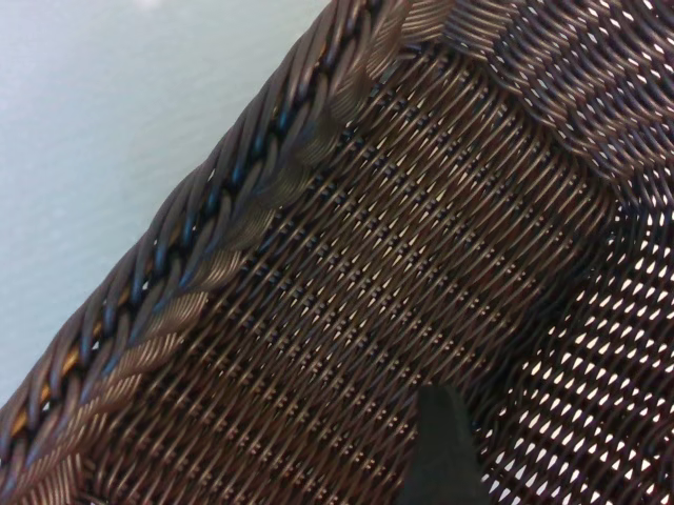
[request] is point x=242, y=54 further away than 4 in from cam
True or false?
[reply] True
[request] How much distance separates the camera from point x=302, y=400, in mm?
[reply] 242 mm, roughly.
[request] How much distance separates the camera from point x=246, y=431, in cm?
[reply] Close to 24 cm.
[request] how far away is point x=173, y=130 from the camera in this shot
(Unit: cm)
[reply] Looks like 22 cm.
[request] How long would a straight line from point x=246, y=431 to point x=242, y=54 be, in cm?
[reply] approx 16 cm
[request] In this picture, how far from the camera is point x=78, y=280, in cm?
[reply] I'd estimate 22 cm.
